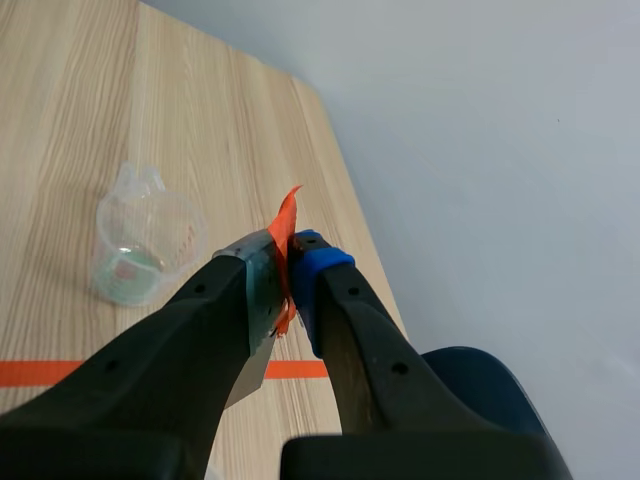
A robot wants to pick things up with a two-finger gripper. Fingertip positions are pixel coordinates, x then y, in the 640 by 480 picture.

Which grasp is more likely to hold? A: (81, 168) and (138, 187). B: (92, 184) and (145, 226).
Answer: B

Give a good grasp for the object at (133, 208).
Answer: [[87, 292], [132, 253]]

